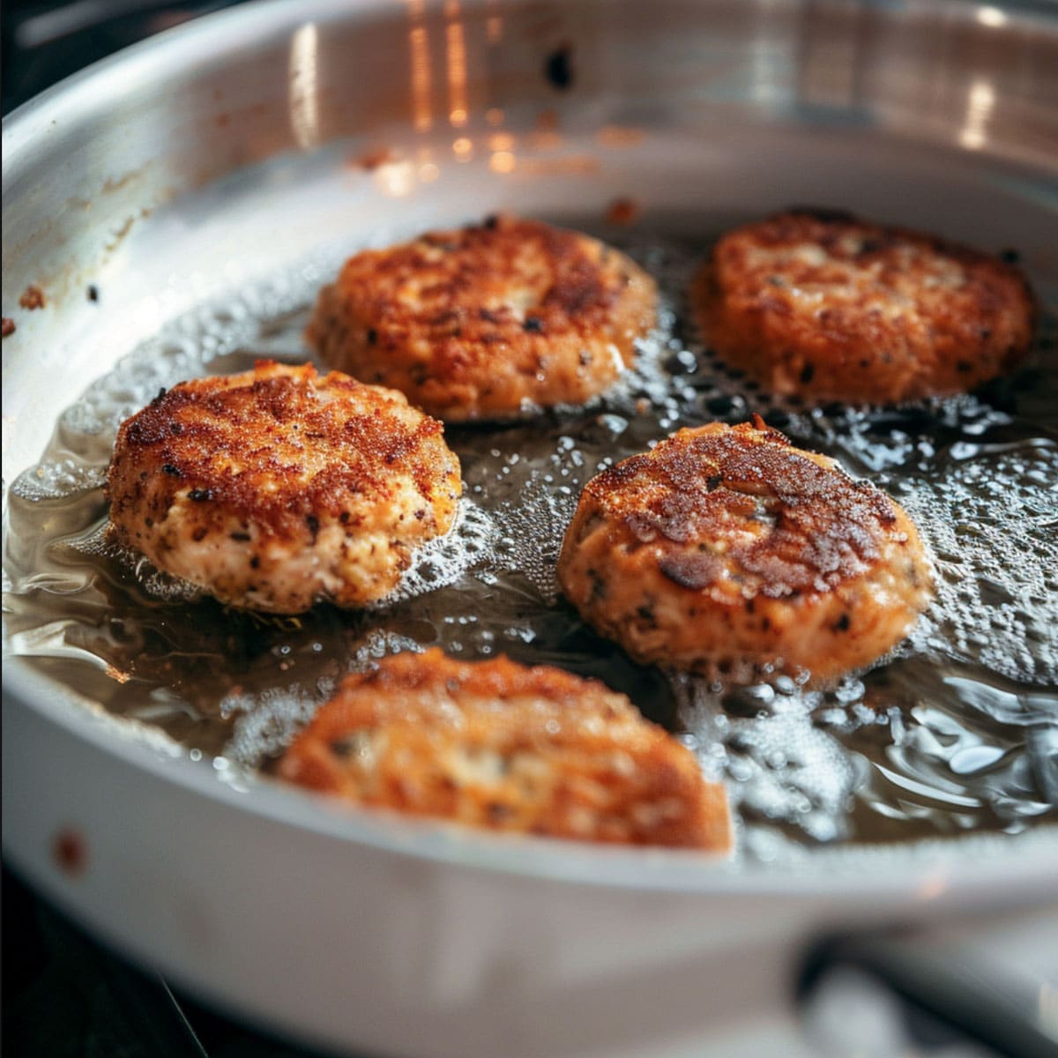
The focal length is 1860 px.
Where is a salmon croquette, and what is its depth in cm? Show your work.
Position in the image: (508, 753)
Endpoints: (311, 721), (724, 794)
Apparent span = sqrt((724 - 311)**2 + (794 - 721)**2) = 419 px
True span ~ 6.8 cm
Depth = focal length * true span / apparent span = 1860 * 6.8 / 419 = 30.2 cm
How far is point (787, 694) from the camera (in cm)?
33.8
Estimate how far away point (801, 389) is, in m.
0.406
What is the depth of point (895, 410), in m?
0.402
